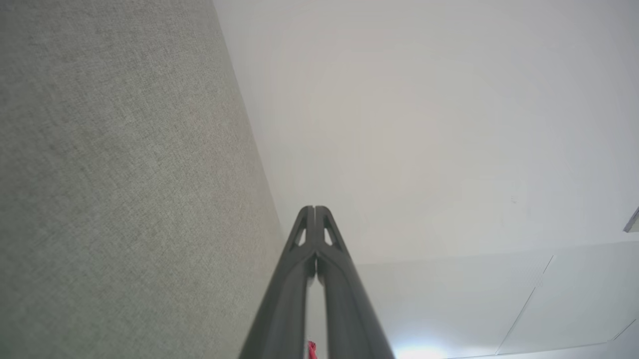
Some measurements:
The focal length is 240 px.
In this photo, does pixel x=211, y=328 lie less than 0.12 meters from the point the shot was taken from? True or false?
False.
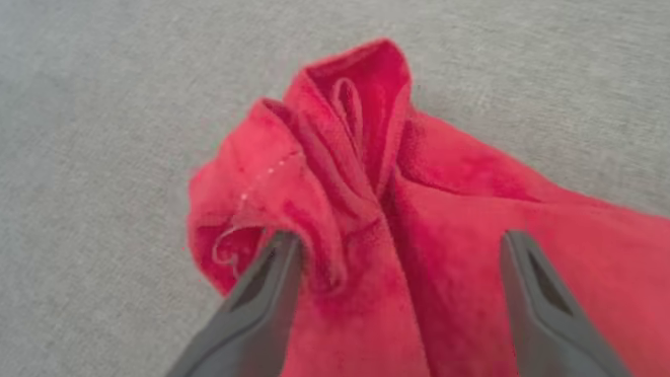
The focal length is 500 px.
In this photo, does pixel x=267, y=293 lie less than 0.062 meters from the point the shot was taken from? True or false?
False.
